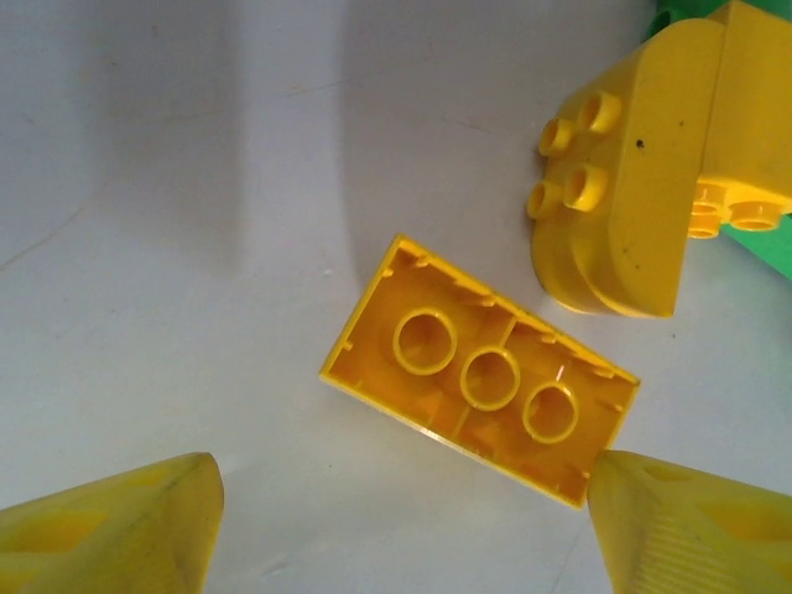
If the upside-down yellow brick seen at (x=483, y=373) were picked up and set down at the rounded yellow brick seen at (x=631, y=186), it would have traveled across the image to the right.
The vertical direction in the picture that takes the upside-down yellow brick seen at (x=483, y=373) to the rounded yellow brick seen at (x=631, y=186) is up.
